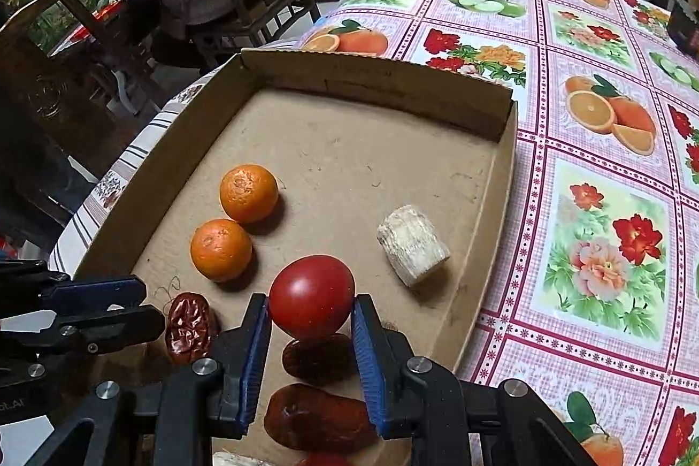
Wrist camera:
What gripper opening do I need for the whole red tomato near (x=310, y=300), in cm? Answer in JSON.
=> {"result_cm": 3.0}
